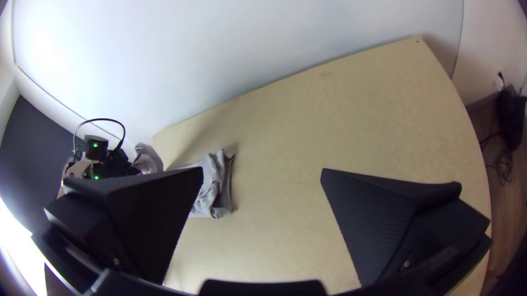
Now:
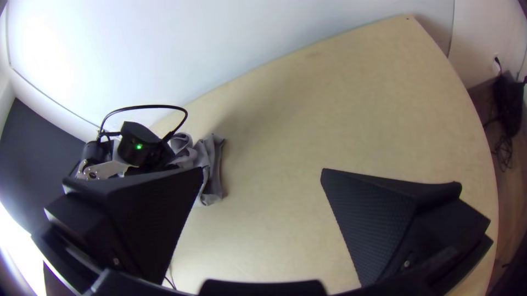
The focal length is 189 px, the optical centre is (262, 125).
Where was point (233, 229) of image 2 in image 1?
[241, 240]
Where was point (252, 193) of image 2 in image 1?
[261, 208]
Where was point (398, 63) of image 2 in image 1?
[405, 88]
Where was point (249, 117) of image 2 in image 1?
[259, 133]
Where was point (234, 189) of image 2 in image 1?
[243, 204]
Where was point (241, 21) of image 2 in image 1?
[253, 37]
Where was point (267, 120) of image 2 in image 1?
[277, 138]
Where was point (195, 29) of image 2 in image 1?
[207, 43]
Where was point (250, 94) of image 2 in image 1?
[260, 110]
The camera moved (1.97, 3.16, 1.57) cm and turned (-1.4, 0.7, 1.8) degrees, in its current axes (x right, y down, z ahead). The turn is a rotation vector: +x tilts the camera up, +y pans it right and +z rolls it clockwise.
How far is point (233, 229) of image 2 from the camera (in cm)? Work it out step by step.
Same point in image 1: (241, 240)
Lens distortion: too large to triangulate
Depth by eye ≈ 36.9 cm
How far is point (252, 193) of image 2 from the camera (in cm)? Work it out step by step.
Same point in image 1: (261, 208)
Lens distortion: too large to triangulate
Depth by eye ≈ 38.5 cm
